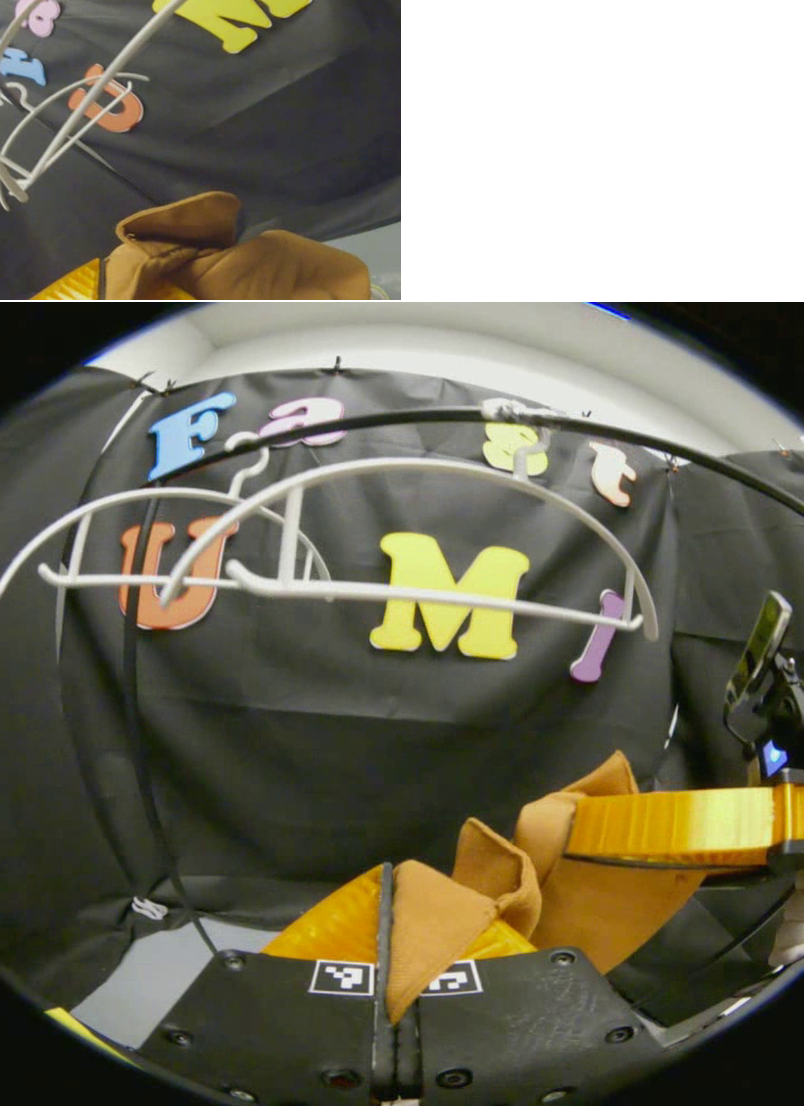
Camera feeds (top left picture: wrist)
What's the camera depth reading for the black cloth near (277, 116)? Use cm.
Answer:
71.9
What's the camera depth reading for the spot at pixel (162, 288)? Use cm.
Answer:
9.9
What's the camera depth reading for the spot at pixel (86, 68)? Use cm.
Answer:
72.2
